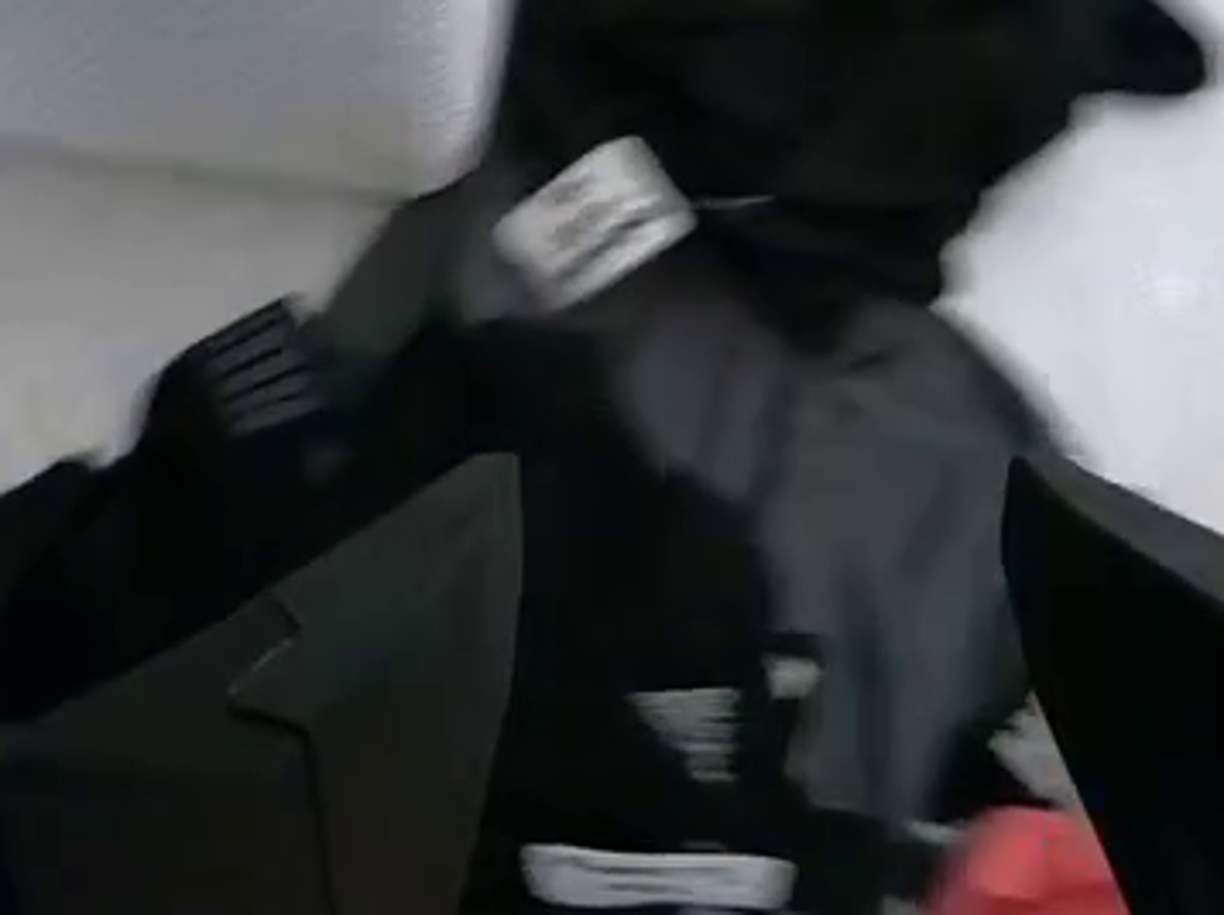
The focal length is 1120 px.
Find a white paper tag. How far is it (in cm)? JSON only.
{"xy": [591, 227], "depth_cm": 35.5}
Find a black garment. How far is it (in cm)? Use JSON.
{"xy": [845, 22], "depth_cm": 38.8}
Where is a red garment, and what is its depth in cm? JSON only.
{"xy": [1033, 896], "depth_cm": 27.8}
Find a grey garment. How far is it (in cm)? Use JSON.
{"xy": [852, 440], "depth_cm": 35.6}
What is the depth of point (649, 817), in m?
0.27
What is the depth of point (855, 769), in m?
0.29
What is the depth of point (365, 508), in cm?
28.2
